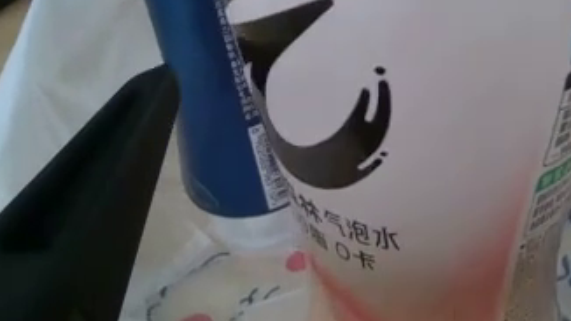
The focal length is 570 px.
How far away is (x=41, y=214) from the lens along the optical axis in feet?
0.287

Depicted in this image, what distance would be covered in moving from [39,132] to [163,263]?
77 mm

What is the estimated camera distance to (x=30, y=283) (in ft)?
0.250

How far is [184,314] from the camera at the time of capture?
240 millimetres

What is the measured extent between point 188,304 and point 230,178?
5.9cm

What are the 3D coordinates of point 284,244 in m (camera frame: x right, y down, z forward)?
(0.001, 0.035, 0.255)

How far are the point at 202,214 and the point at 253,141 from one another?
64 millimetres

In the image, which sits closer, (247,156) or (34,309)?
(34,309)

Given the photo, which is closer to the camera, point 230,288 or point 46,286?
point 46,286

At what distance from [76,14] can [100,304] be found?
6.79 inches

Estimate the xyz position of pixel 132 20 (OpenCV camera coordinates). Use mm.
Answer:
(-62, -58, 245)

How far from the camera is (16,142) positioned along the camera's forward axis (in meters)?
0.206

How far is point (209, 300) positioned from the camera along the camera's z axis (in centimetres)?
24.6

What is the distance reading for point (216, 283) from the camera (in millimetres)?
253

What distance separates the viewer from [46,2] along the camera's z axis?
0.748 ft

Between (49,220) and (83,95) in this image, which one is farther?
(83,95)

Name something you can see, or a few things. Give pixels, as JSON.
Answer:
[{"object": "bottle", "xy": [415, 88]}]

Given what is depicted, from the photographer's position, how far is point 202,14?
17.2cm
